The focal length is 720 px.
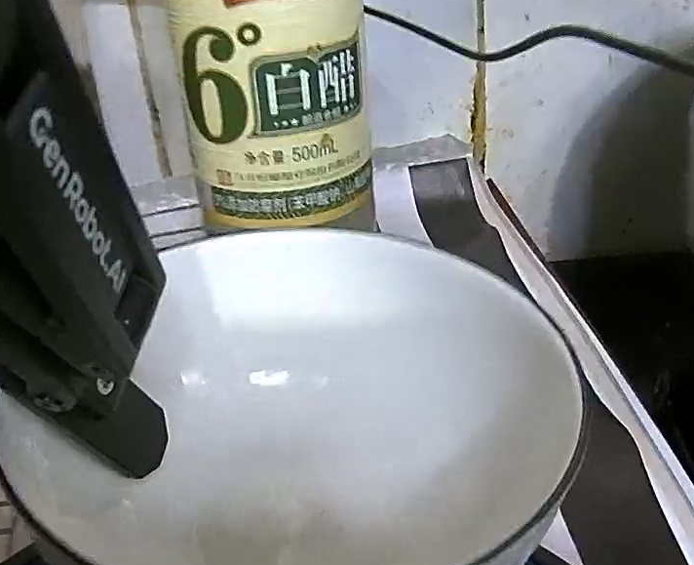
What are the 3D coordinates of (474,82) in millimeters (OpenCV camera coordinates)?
(63, -98, 341)

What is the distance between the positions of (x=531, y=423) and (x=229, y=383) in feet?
0.244

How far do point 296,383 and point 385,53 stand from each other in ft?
0.672

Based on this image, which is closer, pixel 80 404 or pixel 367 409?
pixel 80 404

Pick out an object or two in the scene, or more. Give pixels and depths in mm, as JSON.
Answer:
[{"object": "vinegar bottle", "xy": [263, 47], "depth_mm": 227}, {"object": "white bowl", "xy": [341, 388], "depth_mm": 172}]

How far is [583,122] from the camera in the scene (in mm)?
361

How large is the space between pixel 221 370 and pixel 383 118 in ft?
0.667

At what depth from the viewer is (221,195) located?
0.268m

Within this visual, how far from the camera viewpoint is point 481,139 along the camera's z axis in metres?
0.357

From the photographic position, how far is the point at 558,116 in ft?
1.174

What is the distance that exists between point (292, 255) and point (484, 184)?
184 millimetres

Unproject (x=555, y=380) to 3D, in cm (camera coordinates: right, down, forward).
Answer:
(4.0, 1.8, 13.5)

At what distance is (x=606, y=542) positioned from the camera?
17.6 cm

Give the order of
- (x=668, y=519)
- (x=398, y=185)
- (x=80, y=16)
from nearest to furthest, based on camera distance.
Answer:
1. (x=668, y=519)
2. (x=80, y=16)
3. (x=398, y=185)

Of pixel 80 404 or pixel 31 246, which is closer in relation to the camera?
pixel 31 246

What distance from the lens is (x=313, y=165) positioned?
251 mm

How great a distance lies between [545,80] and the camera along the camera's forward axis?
1.138ft

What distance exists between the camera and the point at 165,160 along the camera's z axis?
0.332 m
